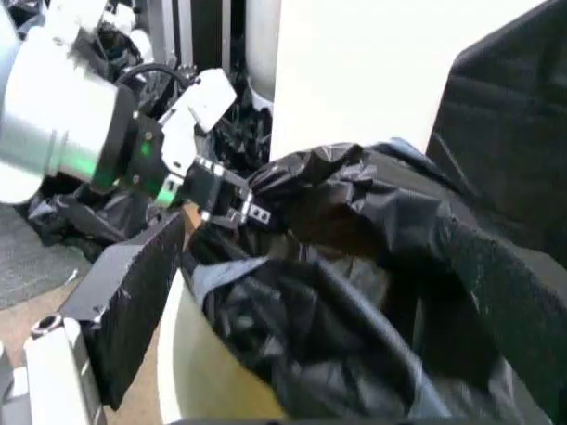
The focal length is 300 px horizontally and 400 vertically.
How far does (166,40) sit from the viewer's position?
40.27 inches

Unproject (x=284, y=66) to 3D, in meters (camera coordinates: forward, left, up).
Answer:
(0.760, -0.001, 0.275)

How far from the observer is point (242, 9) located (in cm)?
117.9

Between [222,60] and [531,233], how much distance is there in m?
1.052

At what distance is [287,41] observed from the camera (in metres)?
0.733

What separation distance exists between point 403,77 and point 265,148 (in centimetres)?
59.8

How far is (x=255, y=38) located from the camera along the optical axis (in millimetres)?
1102

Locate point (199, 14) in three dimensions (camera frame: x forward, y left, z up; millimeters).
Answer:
(1042, 290, 514)

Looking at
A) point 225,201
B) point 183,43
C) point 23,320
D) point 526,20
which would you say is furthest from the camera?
point 183,43

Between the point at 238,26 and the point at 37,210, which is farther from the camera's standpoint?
the point at 238,26

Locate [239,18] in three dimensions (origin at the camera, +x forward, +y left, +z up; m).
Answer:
(1.190, 0.173, 0.574)

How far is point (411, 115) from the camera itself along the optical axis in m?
0.518

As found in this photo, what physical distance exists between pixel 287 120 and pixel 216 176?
22.02 inches

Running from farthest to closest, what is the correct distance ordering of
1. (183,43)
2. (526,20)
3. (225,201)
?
1. (183,43)
2. (526,20)
3. (225,201)

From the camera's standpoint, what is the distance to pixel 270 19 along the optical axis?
103.4 centimetres

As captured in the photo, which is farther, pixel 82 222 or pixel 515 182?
pixel 82 222

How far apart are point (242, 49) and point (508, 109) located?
3.405 ft

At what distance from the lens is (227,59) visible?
117.3 centimetres

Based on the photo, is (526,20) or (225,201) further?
(526,20)

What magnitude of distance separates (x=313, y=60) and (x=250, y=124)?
47.3cm

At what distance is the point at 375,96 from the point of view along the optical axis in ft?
1.862

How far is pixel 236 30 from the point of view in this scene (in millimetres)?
1206

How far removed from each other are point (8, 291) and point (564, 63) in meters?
0.992
